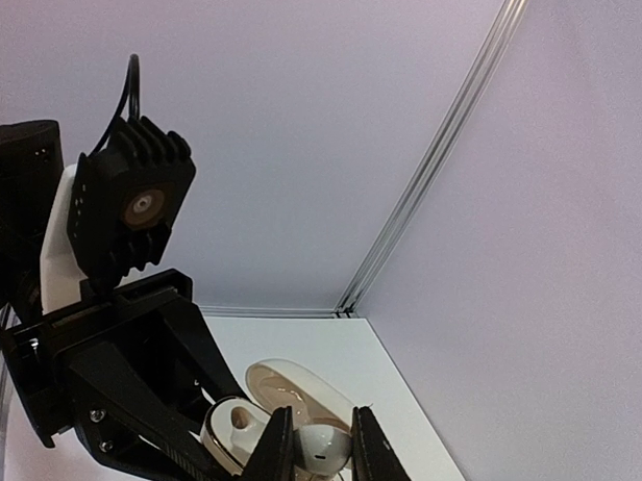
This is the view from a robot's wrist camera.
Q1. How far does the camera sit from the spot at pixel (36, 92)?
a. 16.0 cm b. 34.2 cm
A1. b

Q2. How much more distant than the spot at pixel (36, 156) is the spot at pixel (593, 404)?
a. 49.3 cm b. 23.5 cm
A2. b

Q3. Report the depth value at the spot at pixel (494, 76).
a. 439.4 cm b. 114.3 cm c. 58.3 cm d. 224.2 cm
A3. c

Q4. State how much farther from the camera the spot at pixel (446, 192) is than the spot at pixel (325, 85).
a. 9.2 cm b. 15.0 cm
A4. b

